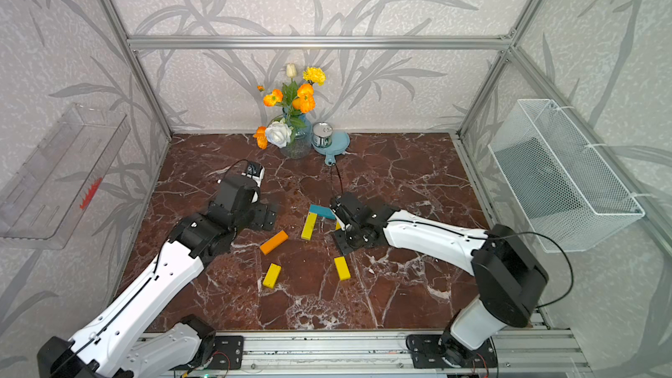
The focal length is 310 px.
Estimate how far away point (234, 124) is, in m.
1.249
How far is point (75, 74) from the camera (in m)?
0.779
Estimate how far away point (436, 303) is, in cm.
82.7
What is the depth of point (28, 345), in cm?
64.6
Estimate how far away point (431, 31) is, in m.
0.964
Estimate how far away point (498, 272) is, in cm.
44.7
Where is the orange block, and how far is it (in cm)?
(280, 238), 94.0 cm
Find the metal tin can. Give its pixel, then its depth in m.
(323, 132), 1.163 m
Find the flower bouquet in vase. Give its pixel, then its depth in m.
(291, 131), 0.848 m
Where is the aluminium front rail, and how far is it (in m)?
(312, 351), 0.765 m
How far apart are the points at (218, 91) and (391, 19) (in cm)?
63.0
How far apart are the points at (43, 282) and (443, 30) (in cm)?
124.6
